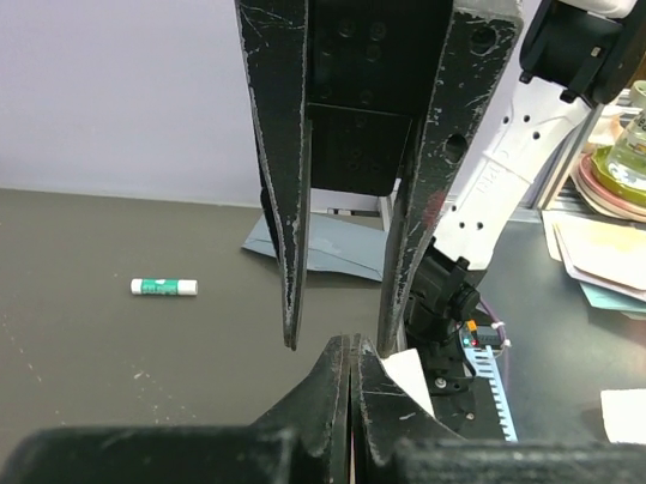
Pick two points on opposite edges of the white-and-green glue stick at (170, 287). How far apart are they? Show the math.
Physical size ≈ 8.4 cm
Opposite edges: (131, 286), (197, 288)
Size in pixels = √((197 - 131)² + (288 - 286)²) = 66 px
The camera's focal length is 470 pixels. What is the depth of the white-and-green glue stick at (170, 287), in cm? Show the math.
Distance = focal length · physical size / size in pixels = 470 · 8.4 / 66 = 59.8 cm
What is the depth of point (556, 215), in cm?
84.8
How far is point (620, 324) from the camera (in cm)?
68.4
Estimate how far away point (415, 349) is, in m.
0.581
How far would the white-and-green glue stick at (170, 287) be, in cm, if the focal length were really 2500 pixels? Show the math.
Distance = focal length · physical size / size in pixels = 2500 · 8.4 / 66 = 318.2 cm
